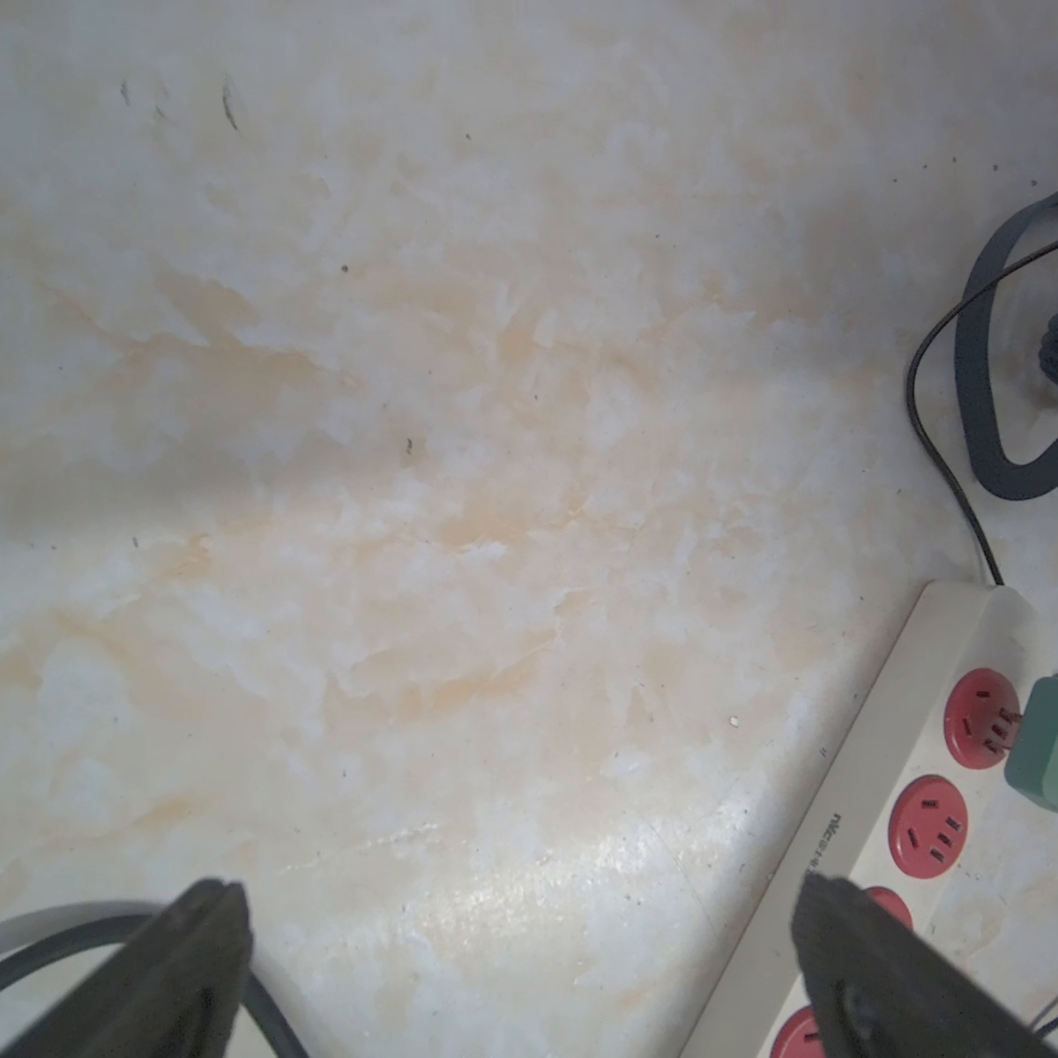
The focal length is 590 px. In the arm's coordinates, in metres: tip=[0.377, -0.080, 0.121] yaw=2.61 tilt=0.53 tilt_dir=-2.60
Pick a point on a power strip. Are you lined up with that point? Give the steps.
Power strip: at (854, 786)
Spot straight below the gripper: (414, 712)
Gap right in the image ≈ 0.170 m
Gap up in the image ≈ -0.037 m
Image right, in the arm's axes = (cos(yaw), sin(yaw)) = (cos(2.61), sin(2.61)) = (-0.862, 0.507)
Image up, in the arm's axes = (-sin(yaw), cos(yaw)) = (-0.507, -0.862)
Move = gap right × image right + gap up × image up = 0.170 × (-0.862, 0.507) + (-0.037) × (-0.507, -0.862) = (-0.128, 0.118) m
New position = tip + move = (0.377, -0.080) + (-0.128, 0.118) = (0.249, 0.038) m
Length of the move = √((-0.128)² + 0.118²) = 0.174 m
Lined up (within 0.02 m)? 0.174 ≥ 0.02, so no
